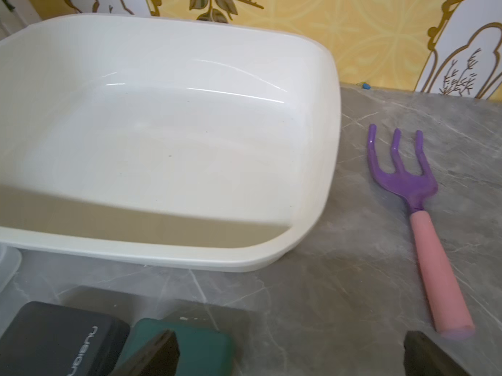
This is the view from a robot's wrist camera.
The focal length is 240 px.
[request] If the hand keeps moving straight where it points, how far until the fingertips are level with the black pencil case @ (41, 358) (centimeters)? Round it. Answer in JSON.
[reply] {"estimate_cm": 4}
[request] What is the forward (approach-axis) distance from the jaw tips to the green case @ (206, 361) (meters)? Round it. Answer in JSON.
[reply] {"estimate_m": 0.04}
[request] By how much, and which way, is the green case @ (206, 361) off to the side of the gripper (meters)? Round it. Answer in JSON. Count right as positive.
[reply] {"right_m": -0.05}
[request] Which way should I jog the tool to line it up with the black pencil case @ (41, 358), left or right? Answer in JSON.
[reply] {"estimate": "left"}
